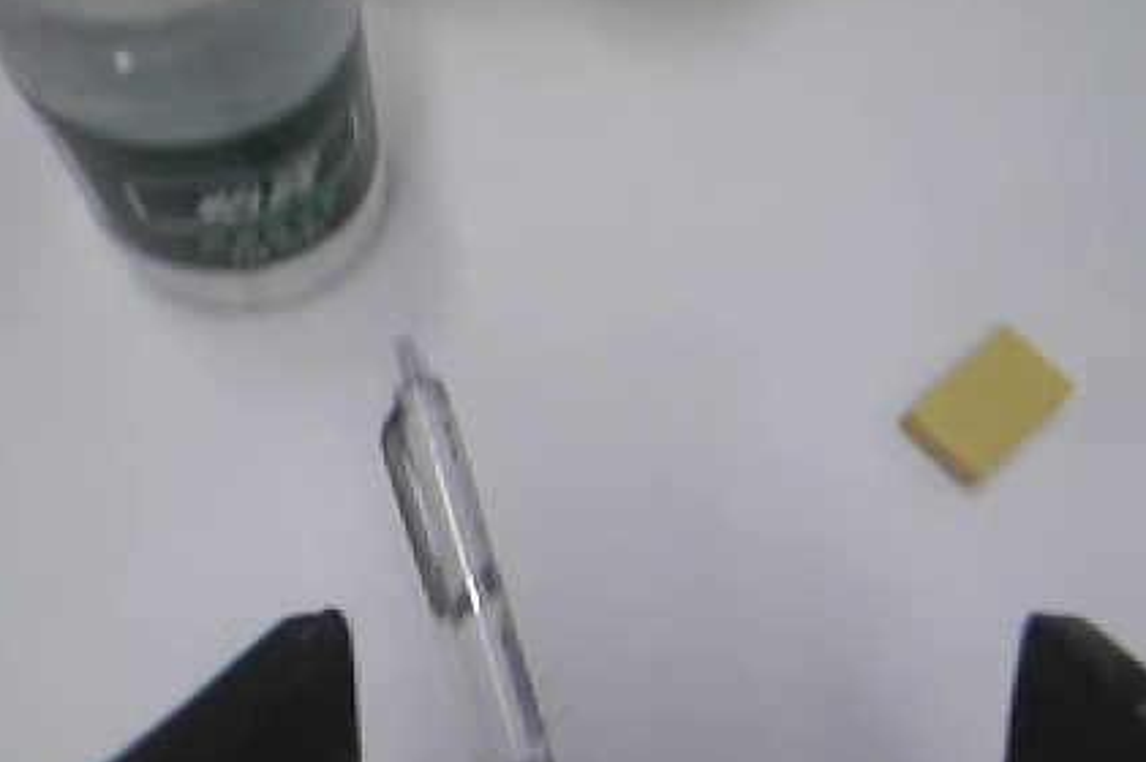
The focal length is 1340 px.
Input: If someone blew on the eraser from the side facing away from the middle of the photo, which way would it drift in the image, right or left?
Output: Left
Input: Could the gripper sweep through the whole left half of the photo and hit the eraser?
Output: No
